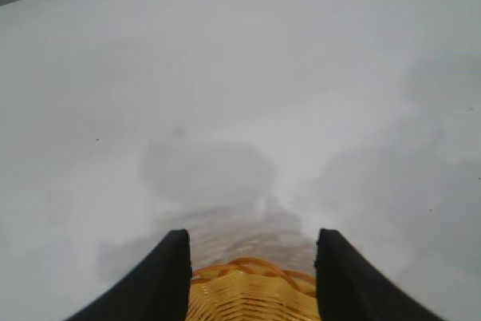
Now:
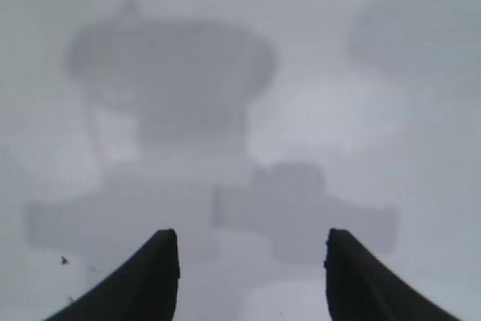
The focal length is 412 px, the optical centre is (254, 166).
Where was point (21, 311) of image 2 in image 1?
out of view
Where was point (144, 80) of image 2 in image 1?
out of view
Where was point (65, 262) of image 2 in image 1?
out of view
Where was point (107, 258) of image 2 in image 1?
out of view
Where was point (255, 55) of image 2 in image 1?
out of view
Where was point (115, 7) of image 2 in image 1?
out of view
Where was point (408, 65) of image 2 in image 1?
out of view
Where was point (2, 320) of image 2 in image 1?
out of view
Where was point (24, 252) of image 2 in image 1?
out of view
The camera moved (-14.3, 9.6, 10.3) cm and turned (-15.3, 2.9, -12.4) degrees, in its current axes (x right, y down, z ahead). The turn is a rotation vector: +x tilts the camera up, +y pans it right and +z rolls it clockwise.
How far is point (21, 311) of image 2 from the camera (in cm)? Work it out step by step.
Match in image 1: out of view, so can't triangulate
Depth by eye ≈ 19.5 cm
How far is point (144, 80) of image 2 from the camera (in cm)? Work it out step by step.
Match in image 1: out of view, so can't triangulate
Depth by eye ≈ 18.0 cm
